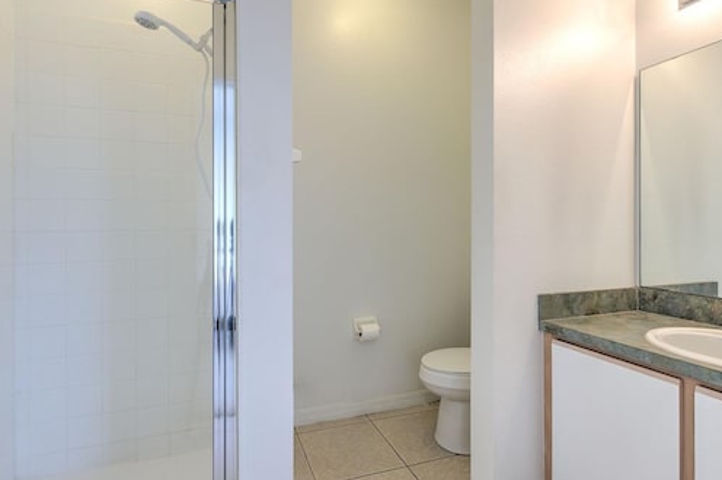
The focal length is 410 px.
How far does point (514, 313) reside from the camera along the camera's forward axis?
5.27 ft

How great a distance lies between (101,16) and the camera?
1527 mm

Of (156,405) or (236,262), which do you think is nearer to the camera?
(236,262)

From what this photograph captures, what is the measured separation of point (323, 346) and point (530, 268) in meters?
1.27

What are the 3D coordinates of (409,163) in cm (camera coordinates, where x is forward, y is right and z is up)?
(257, 30, 48)

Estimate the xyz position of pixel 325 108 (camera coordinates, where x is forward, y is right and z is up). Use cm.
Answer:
(233, -21, 76)

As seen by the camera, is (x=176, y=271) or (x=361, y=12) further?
(x=361, y=12)

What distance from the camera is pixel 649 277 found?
1.79m

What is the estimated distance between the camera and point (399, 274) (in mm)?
2566

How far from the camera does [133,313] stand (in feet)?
5.73

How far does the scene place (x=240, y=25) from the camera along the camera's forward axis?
120 centimetres

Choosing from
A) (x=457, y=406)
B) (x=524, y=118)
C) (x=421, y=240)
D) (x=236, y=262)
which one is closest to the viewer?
(x=236, y=262)

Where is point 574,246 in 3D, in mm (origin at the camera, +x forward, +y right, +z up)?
(1698, 852, -24)

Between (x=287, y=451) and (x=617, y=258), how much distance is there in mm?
1525

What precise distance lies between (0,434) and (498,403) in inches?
76.4

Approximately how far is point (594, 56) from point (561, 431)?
1488 mm

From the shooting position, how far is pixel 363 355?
8.16ft

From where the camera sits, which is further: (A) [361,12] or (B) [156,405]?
(A) [361,12]

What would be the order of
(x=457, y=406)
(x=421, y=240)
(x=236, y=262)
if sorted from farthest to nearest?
(x=421, y=240) → (x=457, y=406) → (x=236, y=262)

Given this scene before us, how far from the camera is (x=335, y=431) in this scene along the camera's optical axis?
7.54 feet

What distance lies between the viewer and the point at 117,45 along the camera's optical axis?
1.65m

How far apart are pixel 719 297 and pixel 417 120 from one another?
1690 millimetres

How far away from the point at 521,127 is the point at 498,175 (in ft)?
0.71
